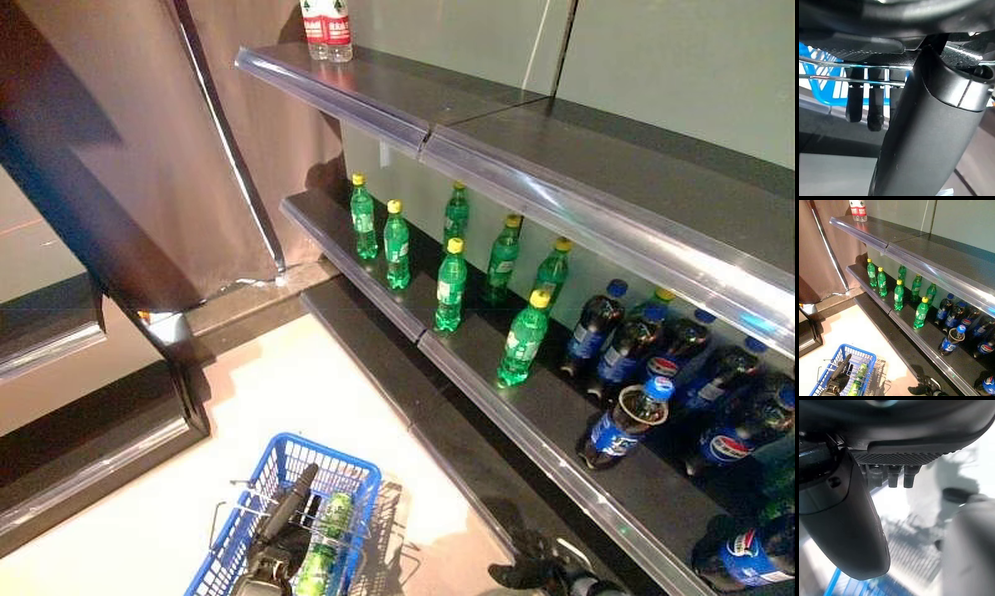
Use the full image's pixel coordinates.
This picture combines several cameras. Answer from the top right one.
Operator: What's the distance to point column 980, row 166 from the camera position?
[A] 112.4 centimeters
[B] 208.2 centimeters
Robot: [A]
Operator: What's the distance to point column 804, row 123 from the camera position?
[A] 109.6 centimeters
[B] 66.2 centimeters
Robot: [B]
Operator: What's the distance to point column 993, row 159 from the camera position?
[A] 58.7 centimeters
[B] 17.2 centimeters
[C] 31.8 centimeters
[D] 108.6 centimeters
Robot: [D]
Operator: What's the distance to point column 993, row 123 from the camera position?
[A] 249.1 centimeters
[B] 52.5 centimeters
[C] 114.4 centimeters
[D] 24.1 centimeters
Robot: [C]
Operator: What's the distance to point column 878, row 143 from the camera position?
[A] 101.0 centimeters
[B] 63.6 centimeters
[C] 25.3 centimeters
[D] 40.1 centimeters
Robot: [A]
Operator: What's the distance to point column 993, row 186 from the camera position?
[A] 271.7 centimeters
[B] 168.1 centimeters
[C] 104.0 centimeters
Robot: [C]
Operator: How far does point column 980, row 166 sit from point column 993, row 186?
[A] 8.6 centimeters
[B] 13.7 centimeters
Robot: [B]
